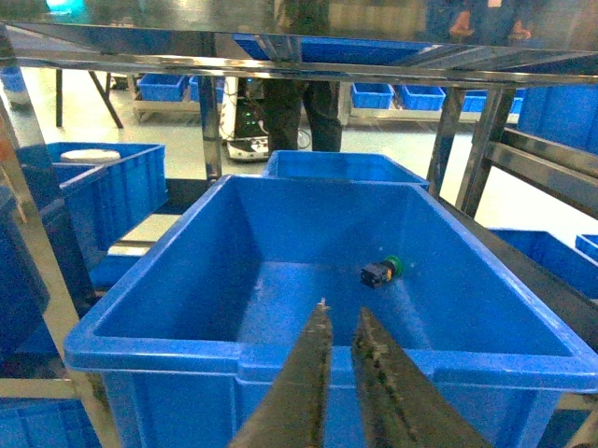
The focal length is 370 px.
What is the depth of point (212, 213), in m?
0.545
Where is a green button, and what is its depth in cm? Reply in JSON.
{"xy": [382, 271], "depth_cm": 65.1}
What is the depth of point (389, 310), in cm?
59.7
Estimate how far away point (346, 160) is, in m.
1.106
